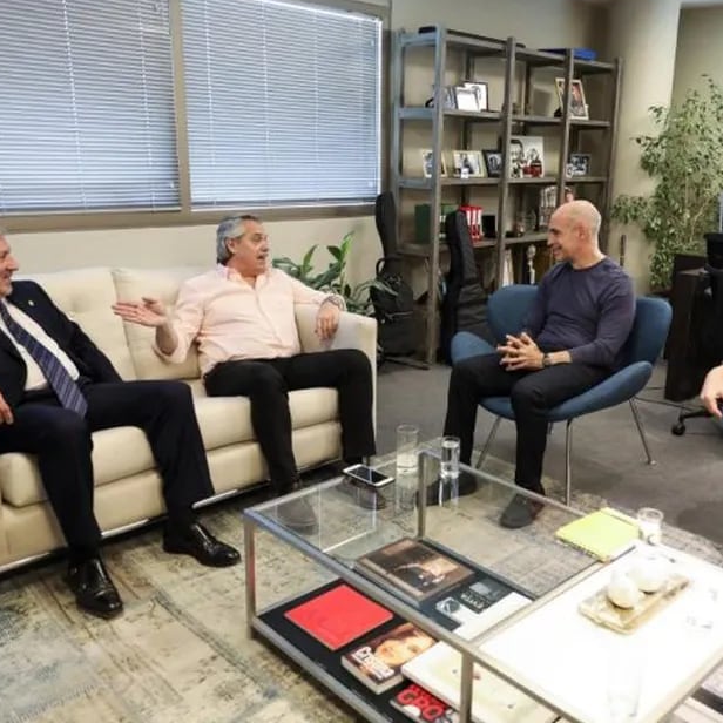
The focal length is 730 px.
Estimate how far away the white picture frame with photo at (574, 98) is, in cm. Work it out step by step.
Opposite edges: (575, 78), (575, 119)
True size: about 30.3 cm
Size in the image = 119 - 78 = 41 px
Distance = focal length * true size / size in the image = 730 * 30.3 / 41 = 539.5 cm
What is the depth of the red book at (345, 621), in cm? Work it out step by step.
Opposite edges: (284, 612), (392, 617)
True size: about 28.0 cm
Size in the image = sqrt((392 - 284)^2 + (617 - 612)^2) = 108 px
Distance = focal length * true size / size in the image = 730 * 28.0 / 108 = 189.3 cm
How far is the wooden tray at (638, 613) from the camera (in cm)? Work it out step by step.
Opposite edges: (579, 606), (687, 585)
True size: about 22.3 cm
Size in the image = sqrt((687 - 579)^2 + (606 - 585)^2) = 110 px
Distance = focal length * true size / size in the image = 730 * 22.3 / 110 = 148.0 cm
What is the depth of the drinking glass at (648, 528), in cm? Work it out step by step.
Opposite edges: (650, 507), (650, 544)
True size: about 8.7 cm
Size in the image = 544 - 507 = 37 px
Distance = focal length * true size / size in the image = 730 * 8.7 / 37 = 171.6 cm
